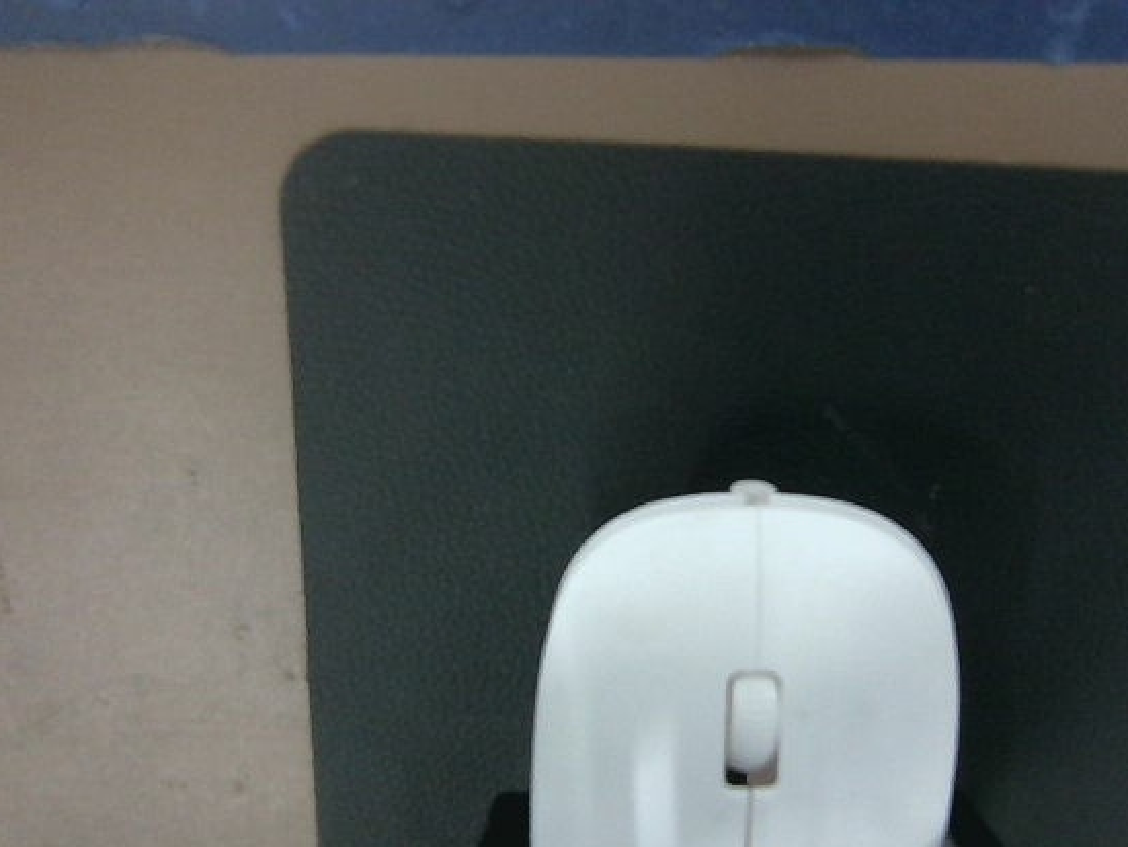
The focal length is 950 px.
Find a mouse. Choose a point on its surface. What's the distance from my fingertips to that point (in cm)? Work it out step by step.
Where the fingertips would meet: at (724, 835), depth: about 16.0 cm
Mouse: at (743, 733), depth: about 13.1 cm
Ahead = object depth - fingertip depth = 13.1 - 16.0 = -2.9 cm
Right of the fingertips: about 0.0 cm
Down from the fingertips: about -2.5 cm
Straight-line distance = sqrt(ahead^2 + right^2 + down^2) = sqrt((-2.9)^2 + 0.0^2 + (-2.5)^2) = 3.8 cm
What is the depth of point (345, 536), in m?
0.153
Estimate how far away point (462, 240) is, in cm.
13.9
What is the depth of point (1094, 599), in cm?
15.5
